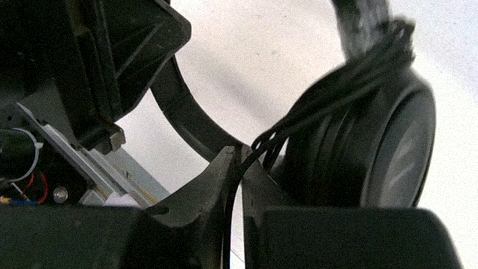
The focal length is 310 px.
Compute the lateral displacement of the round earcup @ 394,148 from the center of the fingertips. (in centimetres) 7.0cm right
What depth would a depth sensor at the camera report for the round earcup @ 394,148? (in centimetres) 13.8cm
